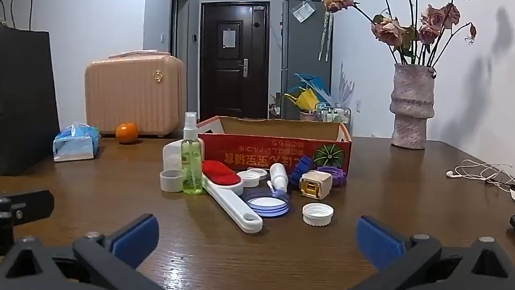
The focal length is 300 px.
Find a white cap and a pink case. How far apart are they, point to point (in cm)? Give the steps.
White cap: pixel (190, 132), depth ≈ 45.1 cm
Pink case: pixel (138, 88), depth ≈ 81.2 cm
Difference across the image ≈ 27.9 cm
Depth difference = 81.2 − 45.1 = 36.1 cm
Distance = √(difference across the image² + depth difference²) = √(27.9² + 36.1²) = 45.6 cm
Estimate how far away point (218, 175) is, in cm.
47.7
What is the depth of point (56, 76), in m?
2.92
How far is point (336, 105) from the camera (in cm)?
286.3
